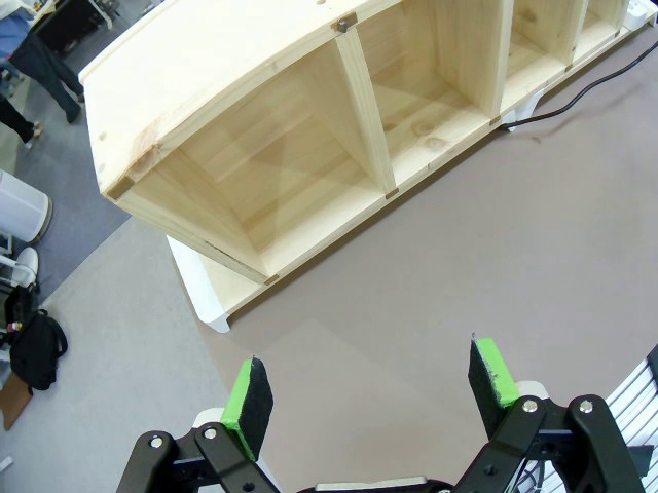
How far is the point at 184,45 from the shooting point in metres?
0.246

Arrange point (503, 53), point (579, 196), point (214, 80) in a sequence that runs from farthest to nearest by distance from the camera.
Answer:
1. point (579, 196)
2. point (503, 53)
3. point (214, 80)

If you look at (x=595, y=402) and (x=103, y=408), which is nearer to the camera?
(x=595, y=402)

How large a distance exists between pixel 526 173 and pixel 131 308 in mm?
1803

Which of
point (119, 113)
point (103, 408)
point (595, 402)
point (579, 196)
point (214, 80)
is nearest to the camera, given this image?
point (595, 402)

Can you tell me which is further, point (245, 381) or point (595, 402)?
point (245, 381)

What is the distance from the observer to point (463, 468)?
0.396 m

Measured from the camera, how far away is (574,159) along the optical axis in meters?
0.474

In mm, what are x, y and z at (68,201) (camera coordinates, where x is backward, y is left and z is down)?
(-2118, 1796, -348)

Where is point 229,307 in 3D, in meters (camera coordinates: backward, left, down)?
(-0.492, 0.135, 0.075)

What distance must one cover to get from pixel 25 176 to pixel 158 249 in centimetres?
211.6

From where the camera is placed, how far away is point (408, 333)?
0.471 metres

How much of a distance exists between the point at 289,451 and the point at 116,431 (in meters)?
1.593

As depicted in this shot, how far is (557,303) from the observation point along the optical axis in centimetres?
42.5

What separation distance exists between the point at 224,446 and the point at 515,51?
0.631 meters

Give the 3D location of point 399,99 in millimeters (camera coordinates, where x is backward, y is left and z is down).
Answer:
(-505, -103, -223)

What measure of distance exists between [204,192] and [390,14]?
1.172 feet

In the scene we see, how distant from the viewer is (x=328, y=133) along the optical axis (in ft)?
1.725

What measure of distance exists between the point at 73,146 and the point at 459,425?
3.036m

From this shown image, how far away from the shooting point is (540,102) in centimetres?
51.5

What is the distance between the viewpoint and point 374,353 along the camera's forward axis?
0.474 meters

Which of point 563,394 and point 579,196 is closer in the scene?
point 563,394

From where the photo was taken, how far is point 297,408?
1.568 ft
